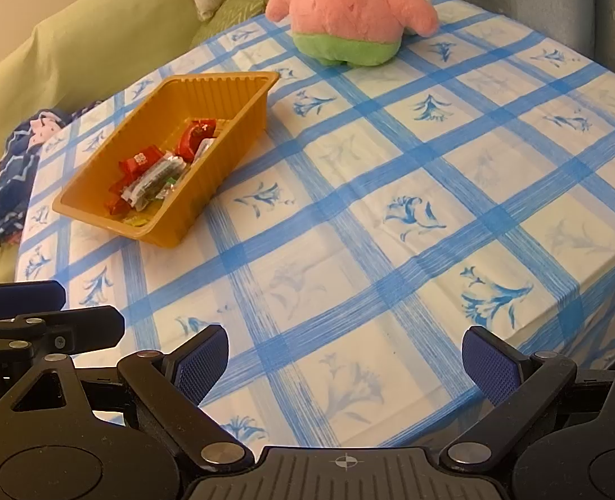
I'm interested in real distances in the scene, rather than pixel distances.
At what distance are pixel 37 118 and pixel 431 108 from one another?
1.400 m

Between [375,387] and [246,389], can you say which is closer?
[375,387]

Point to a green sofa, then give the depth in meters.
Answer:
(37, 67), 1.244 meters

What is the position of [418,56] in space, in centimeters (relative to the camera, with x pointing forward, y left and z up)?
(54.6, -15.6, 27.9)

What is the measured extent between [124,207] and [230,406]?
1.008 feet

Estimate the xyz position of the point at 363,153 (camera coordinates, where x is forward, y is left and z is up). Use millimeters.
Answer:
(445, -60, 104)

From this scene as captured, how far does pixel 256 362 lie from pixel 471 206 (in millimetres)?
234

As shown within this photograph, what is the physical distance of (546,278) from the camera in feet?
0.971

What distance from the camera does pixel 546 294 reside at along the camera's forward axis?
0.289 metres

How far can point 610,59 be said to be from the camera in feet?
1.618

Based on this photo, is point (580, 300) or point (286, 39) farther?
point (286, 39)

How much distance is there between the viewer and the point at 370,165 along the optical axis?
43.1 cm

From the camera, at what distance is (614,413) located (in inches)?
2.24

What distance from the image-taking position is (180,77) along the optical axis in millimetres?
565

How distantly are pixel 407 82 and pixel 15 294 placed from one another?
49.6cm

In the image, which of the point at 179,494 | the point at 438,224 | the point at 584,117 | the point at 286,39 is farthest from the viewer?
the point at 286,39

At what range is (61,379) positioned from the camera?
0.075 m

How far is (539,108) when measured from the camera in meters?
0.419
